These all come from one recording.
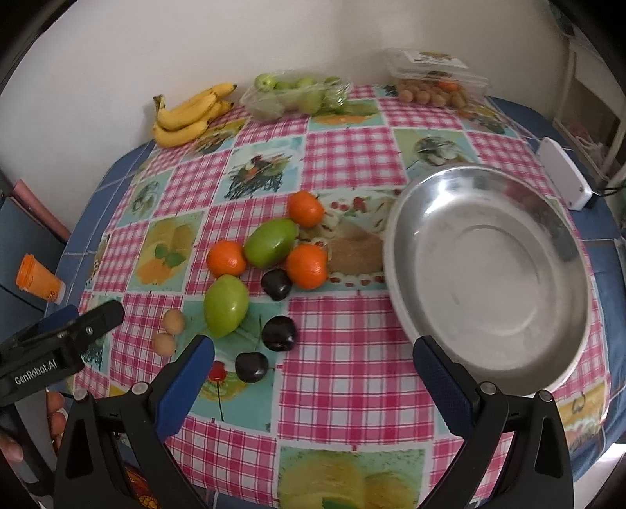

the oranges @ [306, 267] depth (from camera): 18.4 centimetres
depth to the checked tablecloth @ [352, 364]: 17.3 centimetres
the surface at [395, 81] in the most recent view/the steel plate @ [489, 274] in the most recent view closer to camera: The steel plate @ [489, 274] in the most recent view
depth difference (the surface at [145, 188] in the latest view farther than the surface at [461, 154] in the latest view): 11.7 centimetres
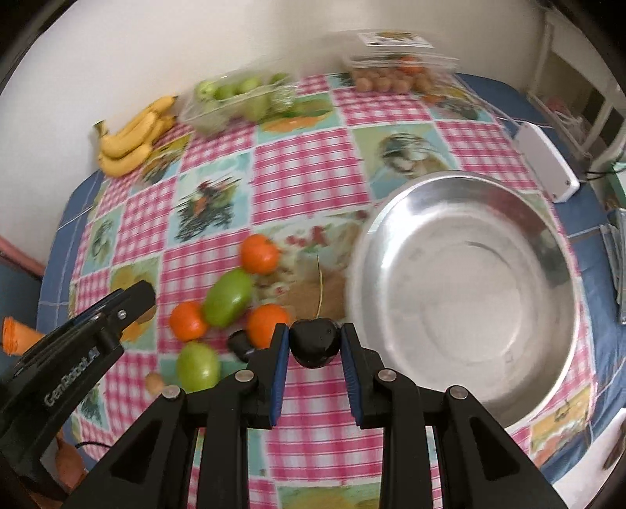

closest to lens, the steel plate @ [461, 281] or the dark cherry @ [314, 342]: The dark cherry
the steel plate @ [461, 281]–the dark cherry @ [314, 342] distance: 15.1 centimetres
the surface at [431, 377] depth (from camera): 16.0 centimetres
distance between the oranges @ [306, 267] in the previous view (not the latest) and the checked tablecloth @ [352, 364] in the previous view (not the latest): 8.4 centimetres
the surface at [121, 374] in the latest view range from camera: 20.6 centimetres
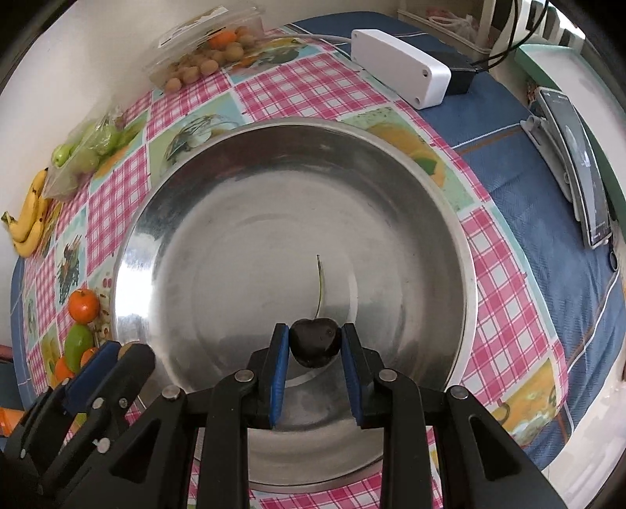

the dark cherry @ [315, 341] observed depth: 11.1 centimetres
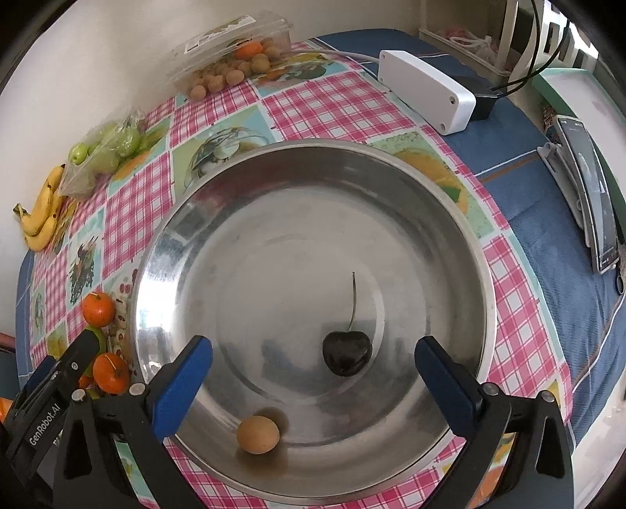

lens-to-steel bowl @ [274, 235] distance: 16.8 centimetres
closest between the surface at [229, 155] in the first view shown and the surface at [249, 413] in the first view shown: The surface at [249, 413] in the first view shown
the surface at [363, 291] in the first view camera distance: 19.8 centimetres
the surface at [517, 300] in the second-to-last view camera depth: 11.9 centimetres
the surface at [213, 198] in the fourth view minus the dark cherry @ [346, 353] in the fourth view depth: 4.4 centimetres
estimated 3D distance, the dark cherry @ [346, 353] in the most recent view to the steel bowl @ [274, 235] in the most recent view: 9.5 centimetres
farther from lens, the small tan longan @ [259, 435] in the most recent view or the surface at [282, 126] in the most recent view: The surface at [282, 126] in the most recent view
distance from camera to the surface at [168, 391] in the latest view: 6.4 centimetres
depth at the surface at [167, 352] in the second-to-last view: 14.5 centimetres
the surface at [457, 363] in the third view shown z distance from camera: 9.2 centimetres
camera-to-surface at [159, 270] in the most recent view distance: 15.2 centimetres
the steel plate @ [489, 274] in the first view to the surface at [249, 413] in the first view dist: 24.4 centimetres
